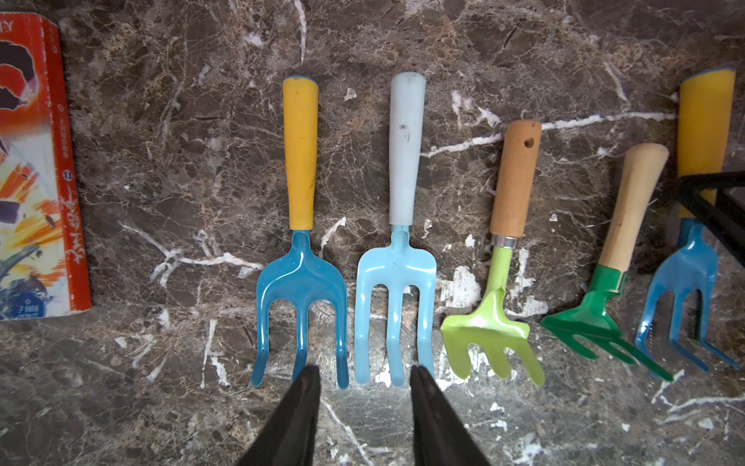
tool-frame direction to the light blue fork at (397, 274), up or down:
down
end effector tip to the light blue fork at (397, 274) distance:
11.4 centimeters
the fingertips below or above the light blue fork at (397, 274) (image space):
below
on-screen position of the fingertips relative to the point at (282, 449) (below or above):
above
